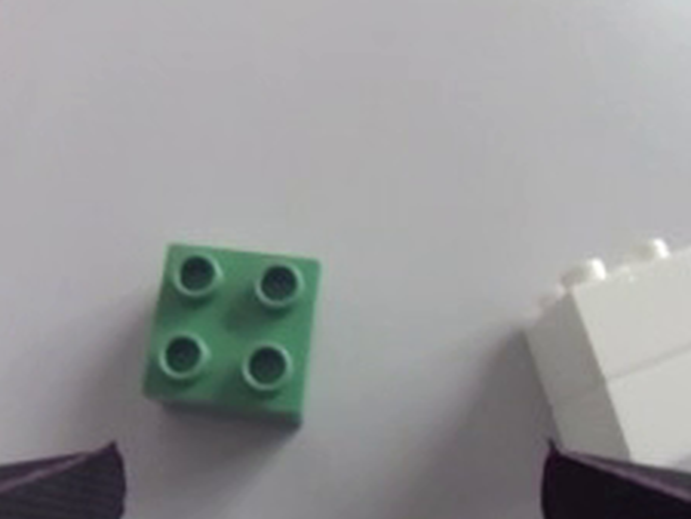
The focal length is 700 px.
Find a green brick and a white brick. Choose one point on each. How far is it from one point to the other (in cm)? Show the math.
Green brick: pixel (231, 336), depth ≈ 13.2 cm
White brick: pixel (643, 360), depth ≈ 12.1 cm
Difference in the image plane ≈ 7.7 cm
Depth difference = 13.2 − 12.1 = 1.1 cm
Total distance = √(difference in the image plane² + depth difference²) = √(7.7² + 1.1²) = 7.8 cm
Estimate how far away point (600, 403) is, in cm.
12.3
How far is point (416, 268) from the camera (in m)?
0.158
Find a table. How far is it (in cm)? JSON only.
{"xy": [391, 62], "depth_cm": 17.4}
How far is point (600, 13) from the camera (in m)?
0.183
